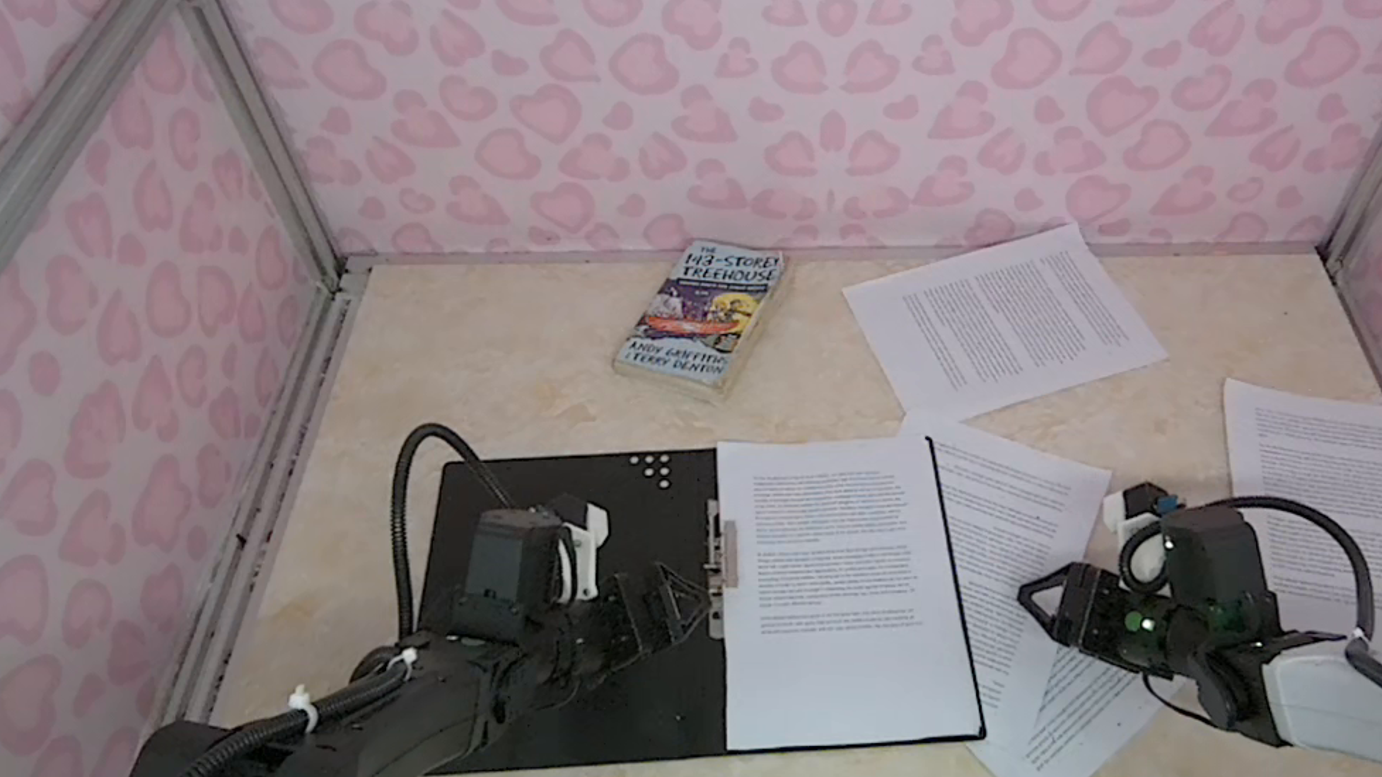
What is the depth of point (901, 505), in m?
1.018
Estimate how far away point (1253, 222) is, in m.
1.257
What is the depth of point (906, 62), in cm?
108.6
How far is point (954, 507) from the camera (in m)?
1.017
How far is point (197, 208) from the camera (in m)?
1.025
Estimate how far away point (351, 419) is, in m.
1.099
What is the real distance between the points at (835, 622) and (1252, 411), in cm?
49.7
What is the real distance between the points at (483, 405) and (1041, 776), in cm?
64.4
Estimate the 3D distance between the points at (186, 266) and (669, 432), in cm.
48.7
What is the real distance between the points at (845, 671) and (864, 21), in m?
0.616
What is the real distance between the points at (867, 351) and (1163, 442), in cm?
31.5
